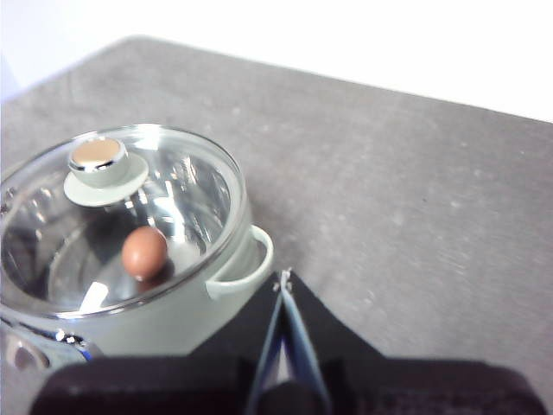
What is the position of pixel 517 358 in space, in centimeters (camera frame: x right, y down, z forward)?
(22.9, 14.9, 38.3)

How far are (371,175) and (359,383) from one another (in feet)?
1.805

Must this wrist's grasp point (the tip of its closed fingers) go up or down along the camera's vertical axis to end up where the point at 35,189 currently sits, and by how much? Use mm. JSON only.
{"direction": "up", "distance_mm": 43}

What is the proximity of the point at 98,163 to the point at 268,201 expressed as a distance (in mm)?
271

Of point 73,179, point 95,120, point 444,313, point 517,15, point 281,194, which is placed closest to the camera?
point 73,179

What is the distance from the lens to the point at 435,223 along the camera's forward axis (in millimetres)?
512

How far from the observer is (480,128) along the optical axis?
66.1 cm

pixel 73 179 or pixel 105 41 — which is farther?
pixel 105 41

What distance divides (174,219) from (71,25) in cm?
72.3

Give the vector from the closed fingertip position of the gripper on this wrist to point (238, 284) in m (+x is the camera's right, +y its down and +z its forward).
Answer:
(-0.035, 0.036, 0.178)

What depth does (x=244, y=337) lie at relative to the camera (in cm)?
8.6

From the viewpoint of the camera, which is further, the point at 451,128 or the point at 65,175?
the point at 451,128

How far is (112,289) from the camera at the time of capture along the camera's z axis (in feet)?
1.426

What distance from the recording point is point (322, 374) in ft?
0.236

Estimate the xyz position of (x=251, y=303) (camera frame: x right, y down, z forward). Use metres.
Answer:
(-0.009, 0.026, 0.103)

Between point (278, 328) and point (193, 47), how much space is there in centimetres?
93.5

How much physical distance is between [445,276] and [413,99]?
40.1 centimetres

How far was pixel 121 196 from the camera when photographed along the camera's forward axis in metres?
0.326

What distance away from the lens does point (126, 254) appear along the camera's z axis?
15.12 inches

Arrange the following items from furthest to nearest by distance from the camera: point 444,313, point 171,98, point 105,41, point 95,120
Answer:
1. point 105,41
2. point 171,98
3. point 95,120
4. point 444,313

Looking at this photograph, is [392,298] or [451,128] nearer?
[392,298]

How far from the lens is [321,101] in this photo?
74.0cm

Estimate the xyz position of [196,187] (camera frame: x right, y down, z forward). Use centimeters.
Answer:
(-9.9, -2.2, 44.4)

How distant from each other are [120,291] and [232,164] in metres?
0.191

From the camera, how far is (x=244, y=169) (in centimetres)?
60.5

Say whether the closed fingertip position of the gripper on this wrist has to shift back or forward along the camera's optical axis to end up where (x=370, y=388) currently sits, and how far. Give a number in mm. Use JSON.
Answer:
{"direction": "back", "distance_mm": 81}

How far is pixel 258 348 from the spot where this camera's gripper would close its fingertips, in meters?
0.053
